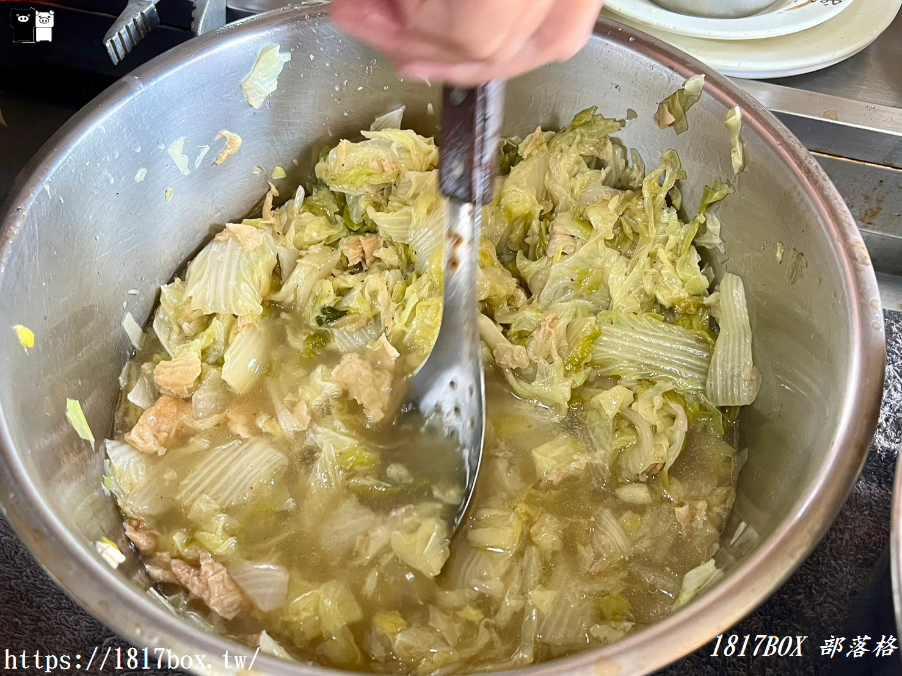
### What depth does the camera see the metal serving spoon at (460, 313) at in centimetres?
About 50.7 centimetres.

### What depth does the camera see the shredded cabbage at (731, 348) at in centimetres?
About 55.0 centimetres.

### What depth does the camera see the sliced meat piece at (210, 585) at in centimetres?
About 48.8 centimetres.

